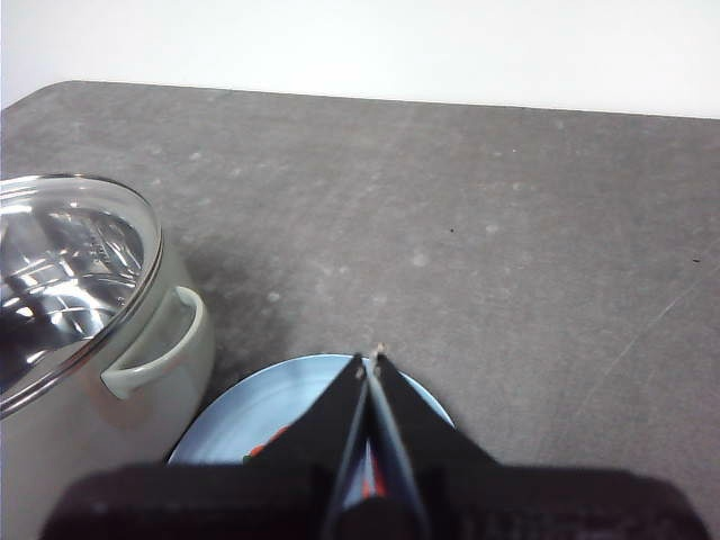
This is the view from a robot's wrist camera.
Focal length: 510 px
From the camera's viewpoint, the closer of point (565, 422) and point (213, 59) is point (565, 422).
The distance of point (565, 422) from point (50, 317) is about 41 cm.
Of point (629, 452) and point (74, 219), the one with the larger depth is point (74, 219).
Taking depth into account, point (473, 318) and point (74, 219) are 33 cm apart.
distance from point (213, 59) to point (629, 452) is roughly 78 cm
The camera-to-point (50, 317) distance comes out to 42 cm.
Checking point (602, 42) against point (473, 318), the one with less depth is point (473, 318).
